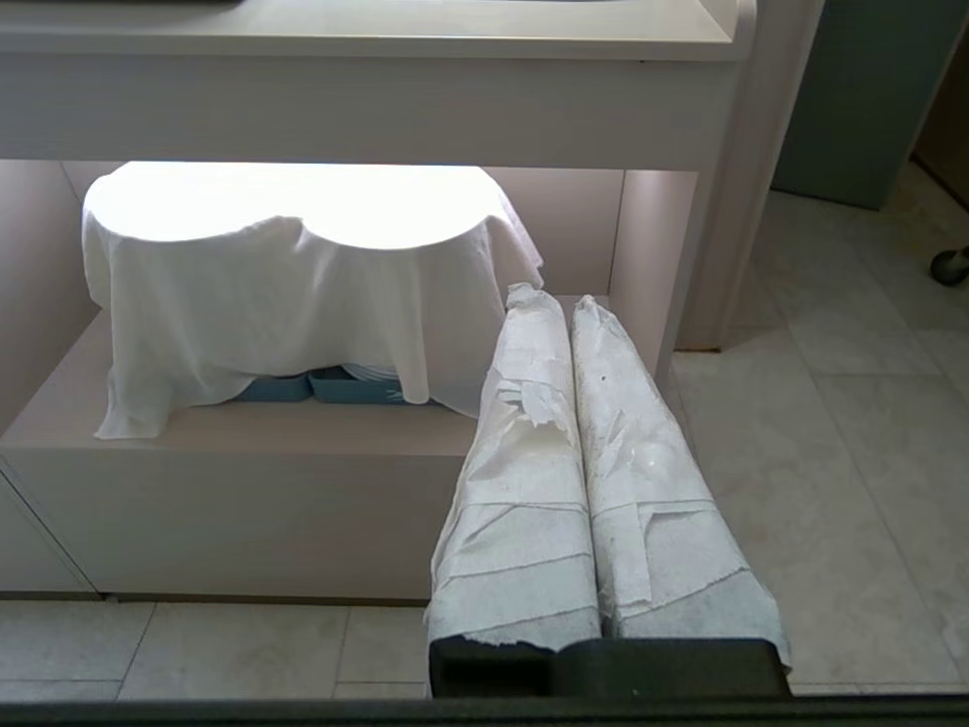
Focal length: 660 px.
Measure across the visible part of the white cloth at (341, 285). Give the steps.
Real span ≈ 57.4 cm
Edges: (96, 302), (538, 273)
Span in the image = √((538 − 96)² + (302 − 273)²) = 443 px
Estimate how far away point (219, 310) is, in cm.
79.2
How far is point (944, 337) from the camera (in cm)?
163.1
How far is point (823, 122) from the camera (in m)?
1.988
